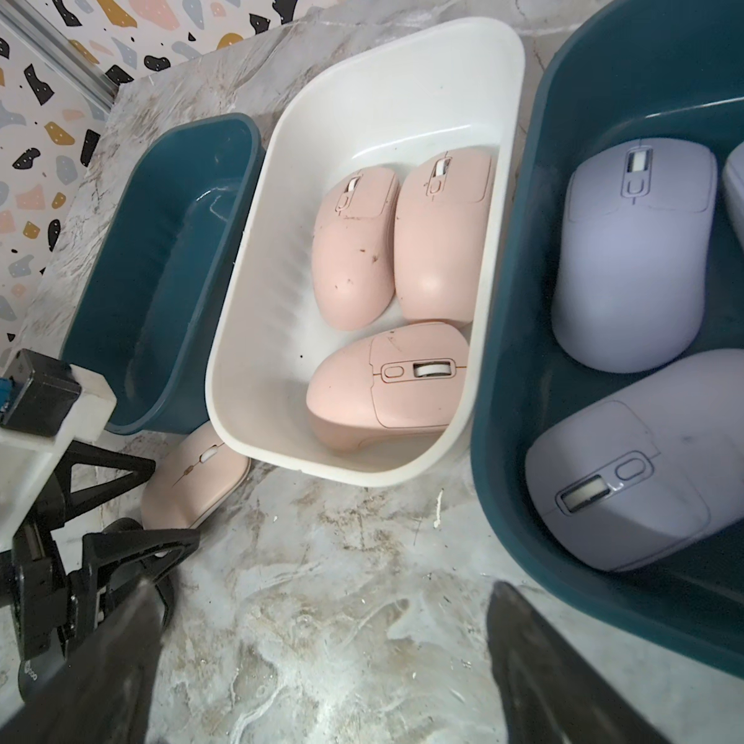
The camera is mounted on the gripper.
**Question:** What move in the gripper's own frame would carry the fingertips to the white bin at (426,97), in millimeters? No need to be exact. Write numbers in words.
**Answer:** sixty-four millimetres to the right, one hundred fifteen millimetres up, two hundred fifty-four millimetres forward

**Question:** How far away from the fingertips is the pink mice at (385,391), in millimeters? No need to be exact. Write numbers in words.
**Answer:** one hundred thirty-seven millimetres

